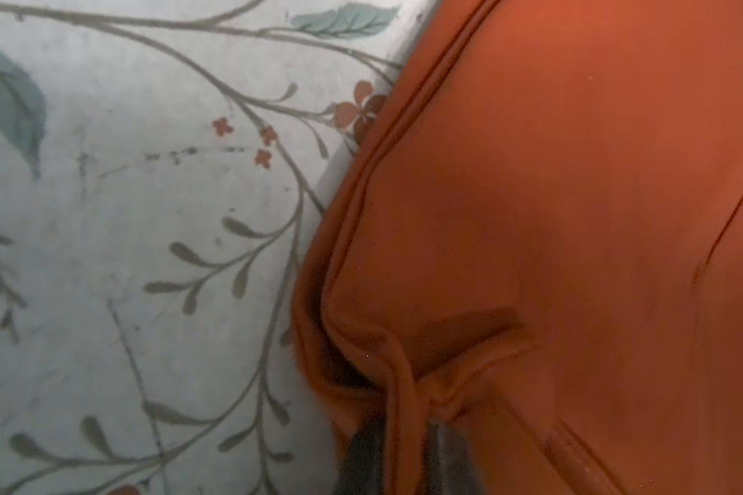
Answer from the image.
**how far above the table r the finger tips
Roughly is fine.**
2 cm

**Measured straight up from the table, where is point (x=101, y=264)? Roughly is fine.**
0 cm

